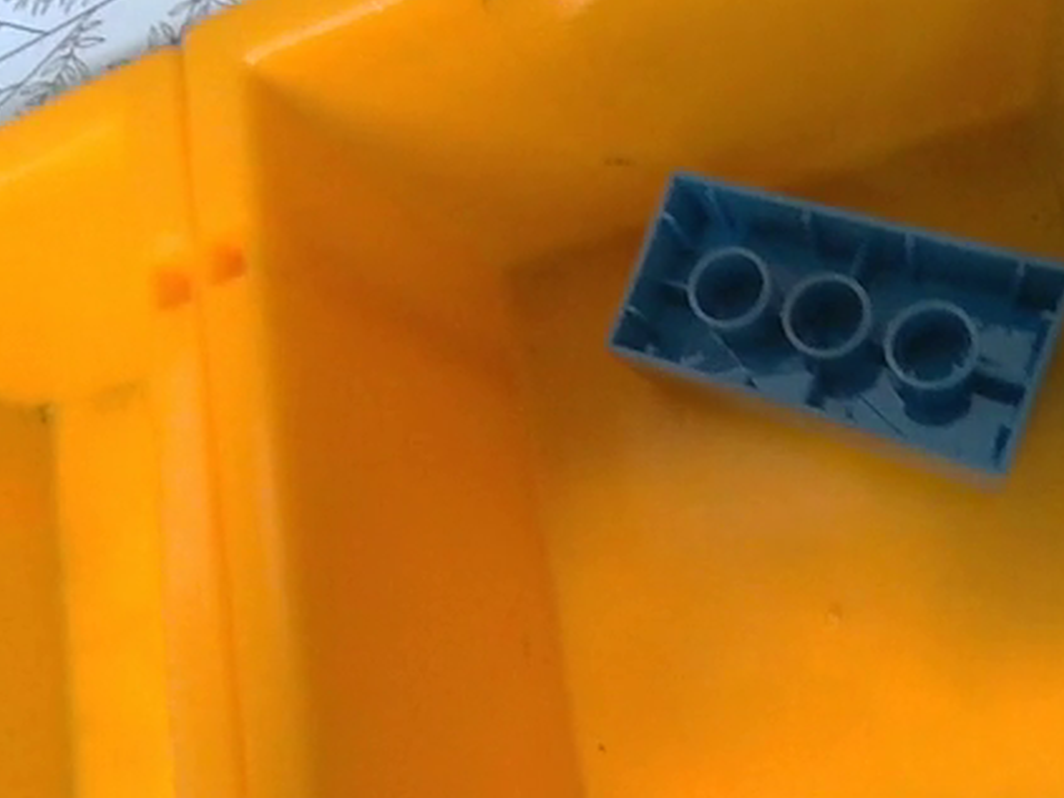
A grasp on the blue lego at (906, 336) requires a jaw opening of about 30 mm.
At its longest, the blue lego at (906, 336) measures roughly 62 mm.
